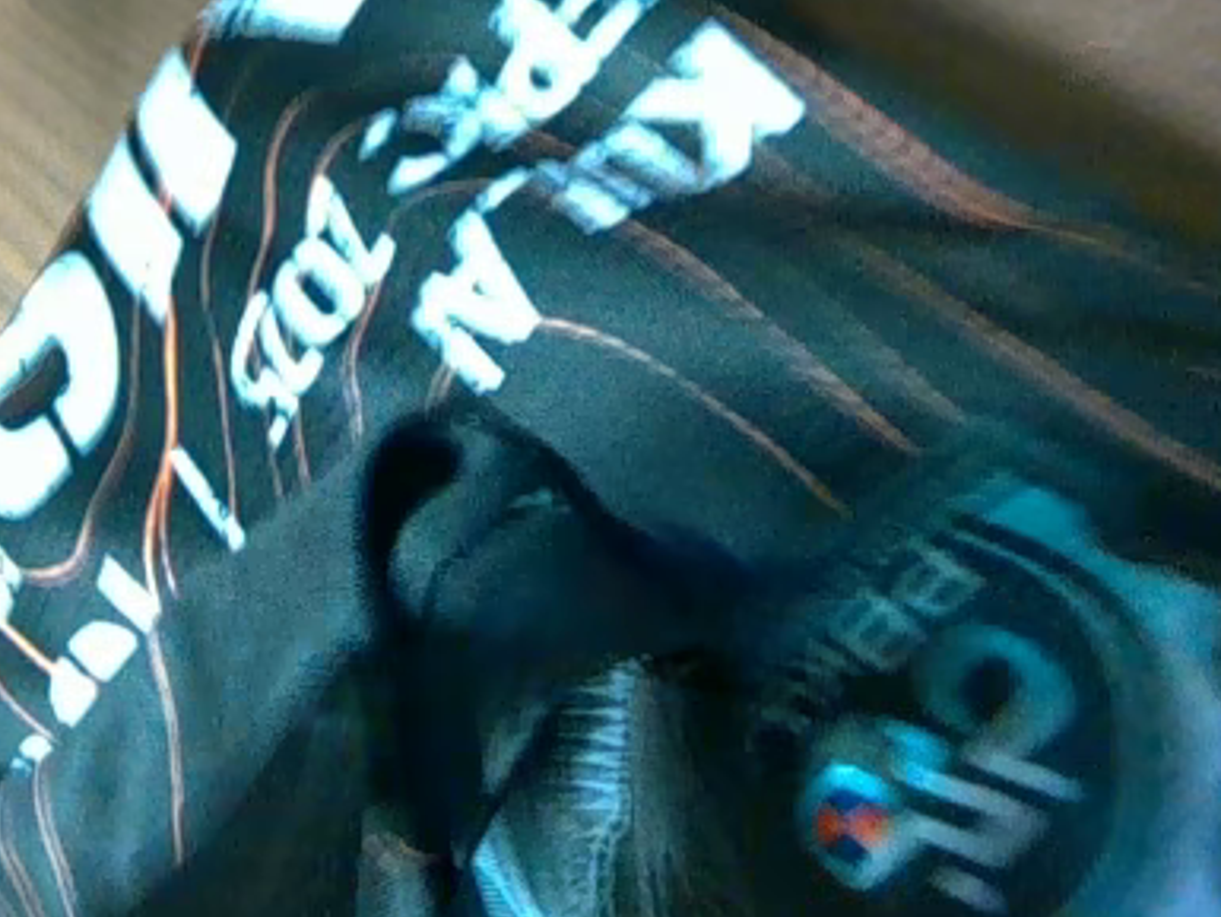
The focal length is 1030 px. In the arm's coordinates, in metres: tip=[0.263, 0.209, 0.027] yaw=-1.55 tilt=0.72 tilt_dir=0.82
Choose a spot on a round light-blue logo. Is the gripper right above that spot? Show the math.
Round light-blue logo: at (962, 712)
Going straight down, the gripper lands at: (489, 732)
Gap right in the image ≈ 0.039 m
Gap up in the image ≈ 0.006 m
Image right, in the arm's axes = (cos(yaw), sin(yaw)) = (cos(-1.55), sin(-1.55)) = (0.021, -1.000)
Image up, in the arm's axes = (-sin(yaw), cos(yaw)) = (1.000, 0.021)
Move = gap right × image right + gap up × image up = 0.039 × (0.021, -1.000) + 0.006 × (1.000, 0.021) = (0.007, -0.039) m
Goal = tip + move = (0.263, 0.209) + (0.007, -0.039) = (0.270, 0.170) m
Length of the move = √(0.007² + (-0.039)²) = 0.040 m
Lined up (within 0.02 m)? 0.040 ≥ 0.02, so no
